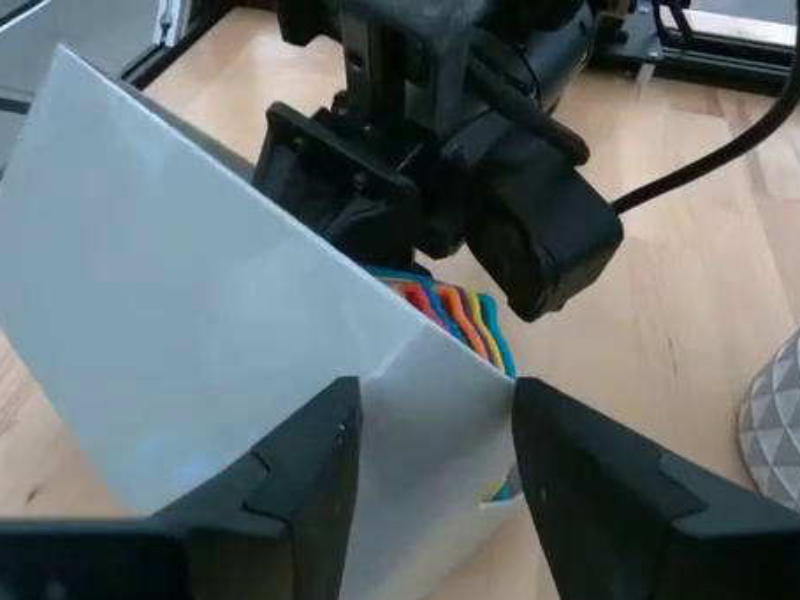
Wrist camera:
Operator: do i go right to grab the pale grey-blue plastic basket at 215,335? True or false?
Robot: false
